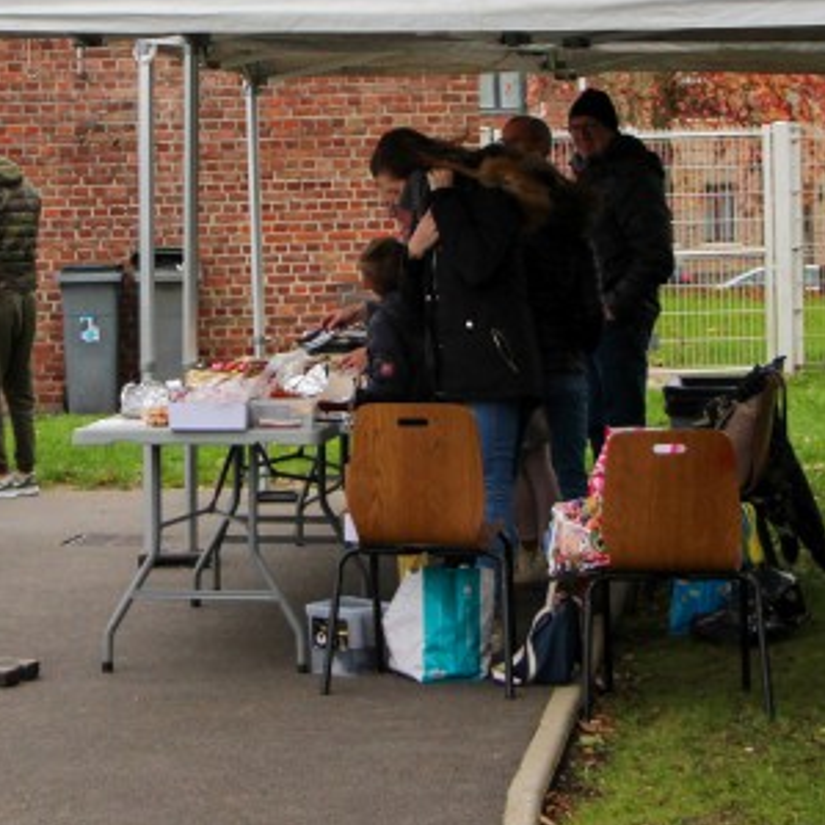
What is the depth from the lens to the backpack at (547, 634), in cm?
824.2
